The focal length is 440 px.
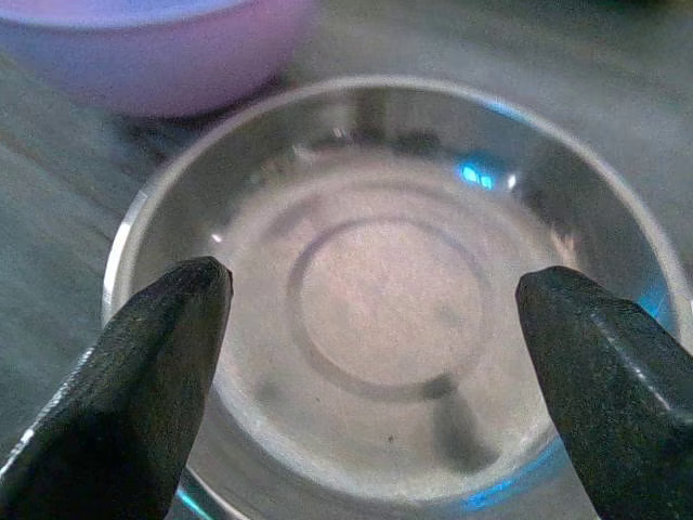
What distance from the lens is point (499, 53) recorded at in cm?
23.3

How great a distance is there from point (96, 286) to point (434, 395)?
12.6 cm

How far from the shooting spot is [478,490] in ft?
0.403

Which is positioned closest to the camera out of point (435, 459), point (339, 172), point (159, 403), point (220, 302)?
point (159, 403)

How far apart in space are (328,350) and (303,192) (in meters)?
0.069

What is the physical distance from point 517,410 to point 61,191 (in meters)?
0.198

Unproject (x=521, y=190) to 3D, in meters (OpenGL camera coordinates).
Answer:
(0.067, 0.025, -0.168)

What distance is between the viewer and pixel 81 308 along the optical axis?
157mm

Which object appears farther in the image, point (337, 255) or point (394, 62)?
point (394, 62)

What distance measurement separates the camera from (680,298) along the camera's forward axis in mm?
126

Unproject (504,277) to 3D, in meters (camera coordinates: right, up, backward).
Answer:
(0.056, -0.008, -0.156)

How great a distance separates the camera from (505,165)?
172 millimetres

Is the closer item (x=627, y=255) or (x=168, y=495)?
(x=168, y=495)

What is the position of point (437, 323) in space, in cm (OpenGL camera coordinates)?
(3.1, -2.3, -14.9)

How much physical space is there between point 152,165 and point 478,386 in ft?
0.527

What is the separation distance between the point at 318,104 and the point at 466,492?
14.8 centimetres

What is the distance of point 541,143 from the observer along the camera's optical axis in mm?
164

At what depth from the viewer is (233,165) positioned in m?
0.176

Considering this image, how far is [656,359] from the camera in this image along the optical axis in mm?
61

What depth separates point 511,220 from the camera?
164 millimetres

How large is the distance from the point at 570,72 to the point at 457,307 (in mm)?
155

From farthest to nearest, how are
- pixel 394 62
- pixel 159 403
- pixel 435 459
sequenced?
pixel 394 62
pixel 435 459
pixel 159 403

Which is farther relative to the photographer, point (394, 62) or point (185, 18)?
point (394, 62)
